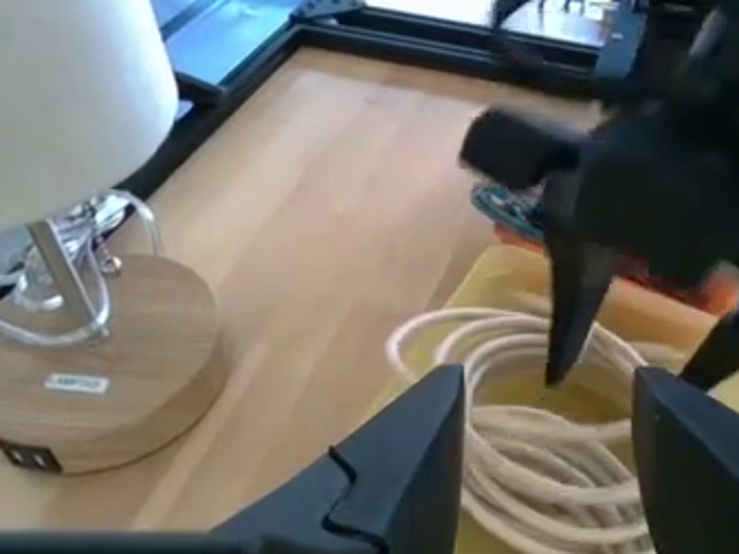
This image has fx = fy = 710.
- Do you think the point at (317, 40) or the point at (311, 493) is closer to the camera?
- the point at (311, 493)
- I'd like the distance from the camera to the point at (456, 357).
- 0.368 metres
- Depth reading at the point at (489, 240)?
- 0.523 metres
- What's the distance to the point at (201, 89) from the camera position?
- 0.633 metres
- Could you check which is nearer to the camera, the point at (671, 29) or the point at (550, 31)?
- the point at (671, 29)
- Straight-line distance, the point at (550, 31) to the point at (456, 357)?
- 0.471 metres
